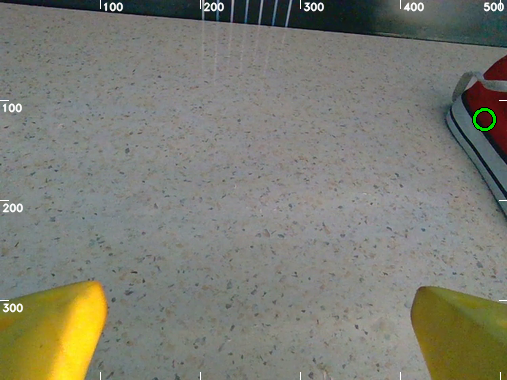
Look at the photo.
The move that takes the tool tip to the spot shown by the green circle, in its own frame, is 7.6 inches to the right, 0.3 inches up and 7.7 inches forward.
